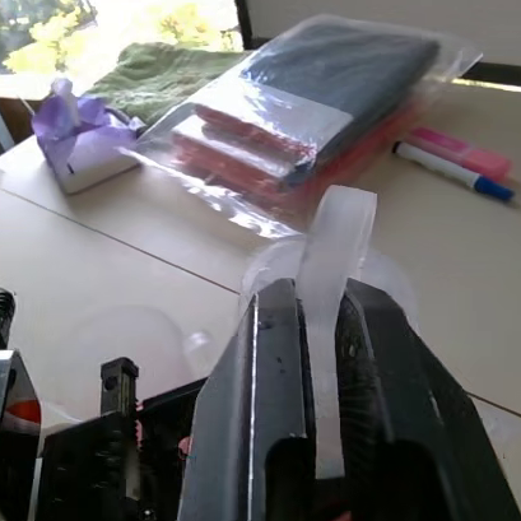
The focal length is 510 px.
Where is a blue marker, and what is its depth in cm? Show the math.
Position in the image: (450, 170)
Endpoints: (397, 145), (510, 198)
Size in the image = sqrt((510 - 397)^2 + (198 - 145)^2) = 125 px
Actual size ≈ 11.7 cm
Distance from the camera = focal length * actual size / size in the image = 510 * 11.7 / 125 = 47.7 cm
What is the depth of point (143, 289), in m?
0.422
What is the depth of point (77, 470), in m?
0.150
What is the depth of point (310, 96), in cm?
47.7
